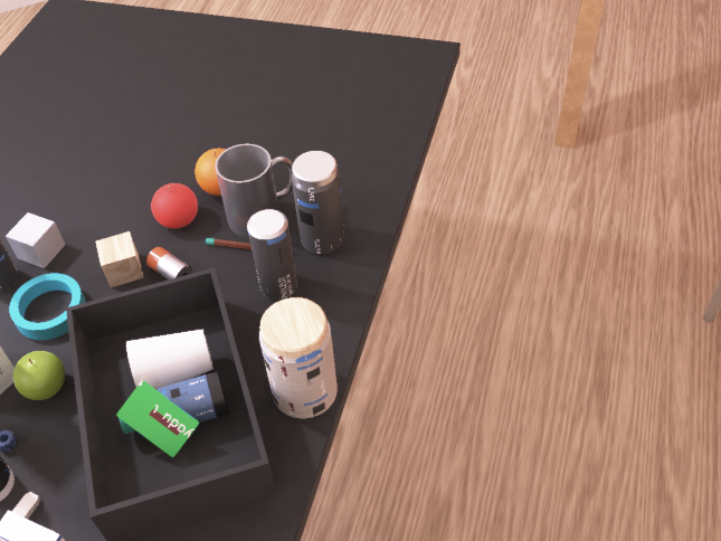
depth to the cube @ <36, 240>: 117.4 cm
camera range to the mug @ <248, 191>: 115.8 cm
the spot at pixel <187, 169> camera range: 133.2 cm
